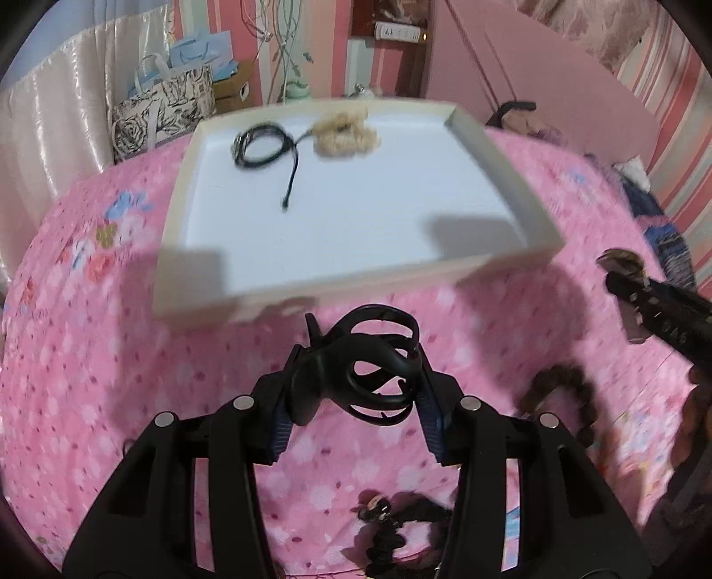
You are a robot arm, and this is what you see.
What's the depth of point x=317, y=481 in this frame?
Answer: 12.7 centimeters
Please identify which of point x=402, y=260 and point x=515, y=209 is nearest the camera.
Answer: Point x=402, y=260
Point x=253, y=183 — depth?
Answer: 23.0 centimeters
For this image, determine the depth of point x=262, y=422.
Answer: 7.0 centimeters
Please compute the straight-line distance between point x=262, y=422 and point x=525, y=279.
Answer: 22.6 centimeters
